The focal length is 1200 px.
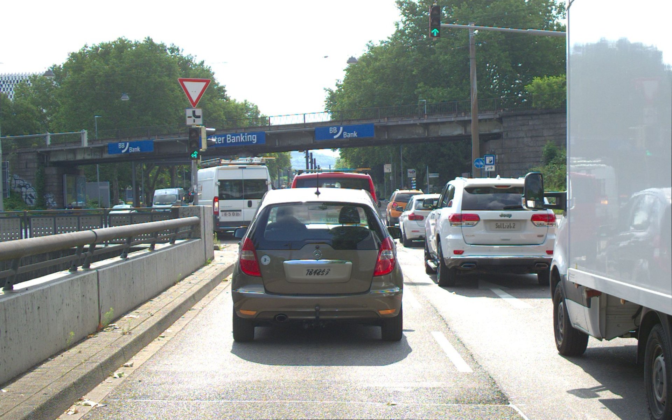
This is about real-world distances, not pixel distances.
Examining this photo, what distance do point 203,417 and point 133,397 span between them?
94 centimetres

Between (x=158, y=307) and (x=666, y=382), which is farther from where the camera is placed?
(x=158, y=307)

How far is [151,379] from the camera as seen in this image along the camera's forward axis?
986 centimetres

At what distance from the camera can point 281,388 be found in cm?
943

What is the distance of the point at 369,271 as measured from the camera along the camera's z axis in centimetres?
1220

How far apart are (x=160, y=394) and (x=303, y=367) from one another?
1655 millimetres

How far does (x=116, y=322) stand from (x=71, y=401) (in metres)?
4.21

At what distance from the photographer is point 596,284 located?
28.5 feet

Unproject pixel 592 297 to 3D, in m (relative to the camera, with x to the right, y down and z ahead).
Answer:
(2.11, 0.74, 9.75)

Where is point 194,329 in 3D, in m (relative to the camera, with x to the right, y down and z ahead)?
(-1.58, 1.40, 13.62)

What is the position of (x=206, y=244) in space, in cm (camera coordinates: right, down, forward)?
(-225, 68, 2120)

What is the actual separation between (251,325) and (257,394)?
3173 millimetres

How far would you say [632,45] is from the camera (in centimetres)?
732

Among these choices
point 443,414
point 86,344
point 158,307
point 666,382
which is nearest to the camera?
point 666,382

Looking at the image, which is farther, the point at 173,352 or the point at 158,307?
the point at 158,307

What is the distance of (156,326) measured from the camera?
12.7 m

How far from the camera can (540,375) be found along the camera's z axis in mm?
10212

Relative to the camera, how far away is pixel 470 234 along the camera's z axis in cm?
1897

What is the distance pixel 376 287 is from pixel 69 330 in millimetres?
3263

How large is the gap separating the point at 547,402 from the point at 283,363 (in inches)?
108

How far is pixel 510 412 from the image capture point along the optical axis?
850cm

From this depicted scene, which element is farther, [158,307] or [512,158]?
[512,158]

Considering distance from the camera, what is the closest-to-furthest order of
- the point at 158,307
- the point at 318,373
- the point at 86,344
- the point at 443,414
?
1. the point at 443,414
2. the point at 318,373
3. the point at 86,344
4. the point at 158,307
